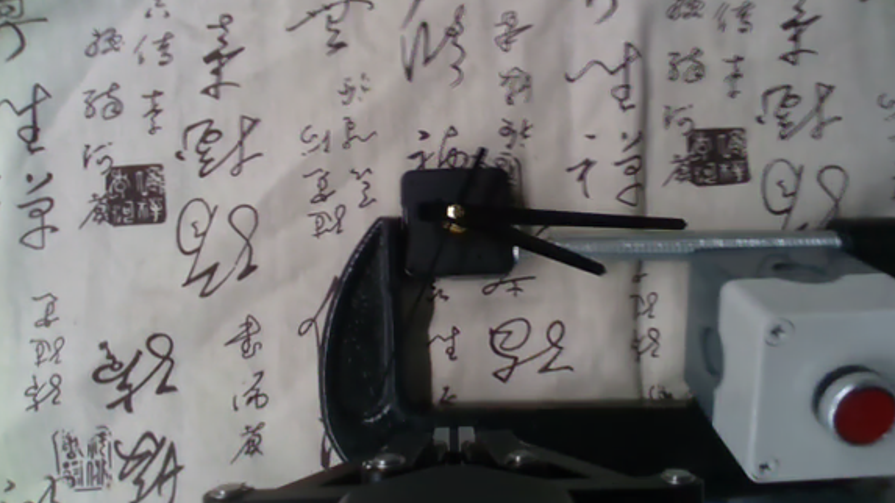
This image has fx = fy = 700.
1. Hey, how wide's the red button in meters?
Approximately 0.024 meters.
